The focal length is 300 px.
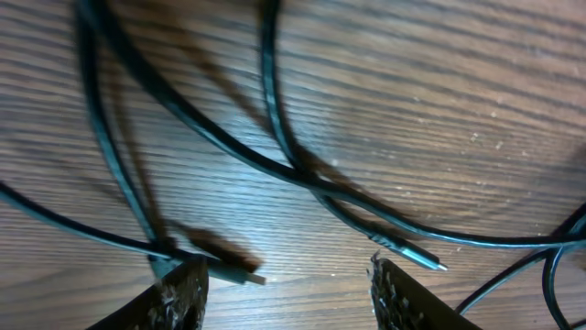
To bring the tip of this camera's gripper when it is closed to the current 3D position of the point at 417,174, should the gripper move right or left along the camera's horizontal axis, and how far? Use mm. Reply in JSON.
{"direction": "right", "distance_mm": 51}

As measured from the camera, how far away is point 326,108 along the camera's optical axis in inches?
3.85

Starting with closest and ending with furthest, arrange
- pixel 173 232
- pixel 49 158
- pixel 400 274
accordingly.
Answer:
1. pixel 400 274
2. pixel 49 158
3. pixel 173 232

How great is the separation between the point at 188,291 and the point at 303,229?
0.07 meters

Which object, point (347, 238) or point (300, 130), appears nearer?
point (300, 130)

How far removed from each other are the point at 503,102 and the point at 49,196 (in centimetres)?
16.9

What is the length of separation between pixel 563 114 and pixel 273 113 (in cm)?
10.5

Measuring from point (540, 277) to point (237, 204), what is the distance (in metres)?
0.20

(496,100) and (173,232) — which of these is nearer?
(496,100)

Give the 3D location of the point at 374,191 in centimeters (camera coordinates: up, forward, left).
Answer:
(-1.1, 12.4, -3.3)

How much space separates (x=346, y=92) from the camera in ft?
0.31

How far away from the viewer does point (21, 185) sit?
0.11 meters

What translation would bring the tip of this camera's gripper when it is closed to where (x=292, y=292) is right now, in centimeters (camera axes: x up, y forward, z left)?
(-4.0, 7.6, 0.0)

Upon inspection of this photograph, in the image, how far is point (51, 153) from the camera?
0.10m

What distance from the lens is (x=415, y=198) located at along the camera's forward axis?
0.13 m

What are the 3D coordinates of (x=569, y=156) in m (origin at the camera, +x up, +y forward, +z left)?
(0.004, 0.121, -0.113)

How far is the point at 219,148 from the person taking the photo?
10.2 centimetres

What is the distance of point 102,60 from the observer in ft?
0.27

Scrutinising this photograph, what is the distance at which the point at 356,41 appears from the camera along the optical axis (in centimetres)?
8.5

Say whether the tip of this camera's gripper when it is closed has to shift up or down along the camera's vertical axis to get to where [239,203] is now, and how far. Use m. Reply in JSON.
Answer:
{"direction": "up", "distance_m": 0.018}

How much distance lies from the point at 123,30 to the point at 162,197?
0.203 ft

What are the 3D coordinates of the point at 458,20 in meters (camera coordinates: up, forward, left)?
(0.041, 0.083, -0.046)

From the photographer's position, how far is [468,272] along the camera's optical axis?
0.573 feet

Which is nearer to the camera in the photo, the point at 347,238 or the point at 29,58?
the point at 29,58

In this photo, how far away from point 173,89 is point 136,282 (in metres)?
0.11

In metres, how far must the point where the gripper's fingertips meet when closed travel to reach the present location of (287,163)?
0.04

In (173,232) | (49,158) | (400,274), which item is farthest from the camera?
(173,232)
